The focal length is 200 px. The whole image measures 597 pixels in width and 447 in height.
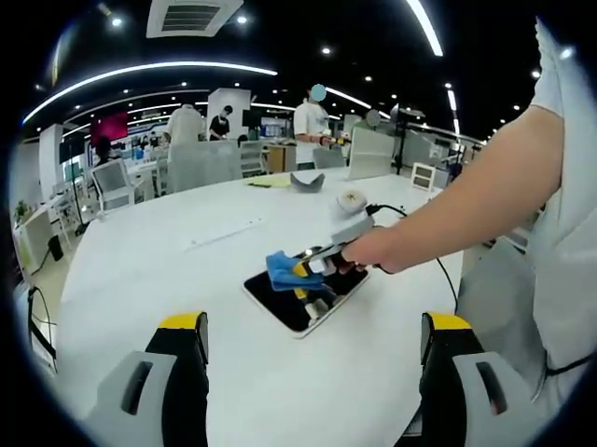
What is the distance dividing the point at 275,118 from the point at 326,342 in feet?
20.963

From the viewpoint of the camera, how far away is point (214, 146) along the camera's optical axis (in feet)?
3.377

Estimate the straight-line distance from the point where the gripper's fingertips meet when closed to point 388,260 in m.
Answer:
0.178

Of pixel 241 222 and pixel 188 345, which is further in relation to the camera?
pixel 241 222

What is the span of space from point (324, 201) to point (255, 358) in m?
0.716

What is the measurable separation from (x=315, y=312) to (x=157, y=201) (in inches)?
36.39

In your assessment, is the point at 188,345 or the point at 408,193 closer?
the point at 188,345

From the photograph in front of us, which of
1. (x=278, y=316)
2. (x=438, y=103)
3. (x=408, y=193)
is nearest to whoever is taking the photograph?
(x=278, y=316)

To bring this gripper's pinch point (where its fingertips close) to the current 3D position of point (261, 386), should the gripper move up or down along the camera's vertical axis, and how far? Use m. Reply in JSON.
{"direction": "down", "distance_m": 0.158}

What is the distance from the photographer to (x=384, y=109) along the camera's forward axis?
5013mm

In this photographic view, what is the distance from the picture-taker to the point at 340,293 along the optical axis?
0.365m

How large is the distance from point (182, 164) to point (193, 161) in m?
0.072

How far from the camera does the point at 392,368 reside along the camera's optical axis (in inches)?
8.76

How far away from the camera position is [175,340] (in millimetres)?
65

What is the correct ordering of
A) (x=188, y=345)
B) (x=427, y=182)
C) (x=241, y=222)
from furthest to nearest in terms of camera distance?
(x=427, y=182) → (x=241, y=222) → (x=188, y=345)

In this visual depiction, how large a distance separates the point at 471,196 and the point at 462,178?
29 mm

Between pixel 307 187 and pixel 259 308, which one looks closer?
pixel 259 308

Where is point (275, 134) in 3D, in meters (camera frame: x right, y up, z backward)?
(-1.070, 2.899, -5.555)

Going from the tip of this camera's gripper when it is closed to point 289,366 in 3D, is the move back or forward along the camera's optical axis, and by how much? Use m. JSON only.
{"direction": "forward", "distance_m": 0.103}

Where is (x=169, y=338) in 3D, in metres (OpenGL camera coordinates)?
(-0.066, -0.052, -0.064)

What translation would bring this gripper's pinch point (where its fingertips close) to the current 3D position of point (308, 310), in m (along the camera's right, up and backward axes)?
(-0.001, -0.092, -0.199)

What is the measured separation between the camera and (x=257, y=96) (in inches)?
197.15

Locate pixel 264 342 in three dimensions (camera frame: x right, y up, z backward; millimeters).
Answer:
(-70, -174, -261)

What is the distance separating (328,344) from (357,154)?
4.035 feet

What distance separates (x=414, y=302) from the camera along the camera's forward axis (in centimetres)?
34.9

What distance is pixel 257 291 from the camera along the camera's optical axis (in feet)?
1.151

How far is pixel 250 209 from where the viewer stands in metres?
0.714
